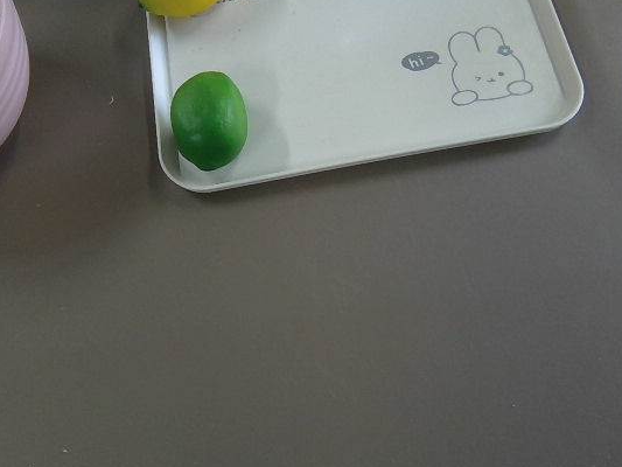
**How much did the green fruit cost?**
Can't tell from the photo.

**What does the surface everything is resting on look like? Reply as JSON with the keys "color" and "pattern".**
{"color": "grayish brown", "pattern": "plain"}

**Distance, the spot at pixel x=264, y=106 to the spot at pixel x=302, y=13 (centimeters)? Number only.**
8.9

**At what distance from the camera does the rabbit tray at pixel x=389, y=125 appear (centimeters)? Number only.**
39.9

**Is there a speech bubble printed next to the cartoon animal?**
Yes, a small speech bubble is printed beside it.

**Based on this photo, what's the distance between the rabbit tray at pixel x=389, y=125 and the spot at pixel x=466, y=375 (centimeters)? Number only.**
18.2

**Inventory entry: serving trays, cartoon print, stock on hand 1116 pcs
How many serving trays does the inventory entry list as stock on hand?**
1116 pcs

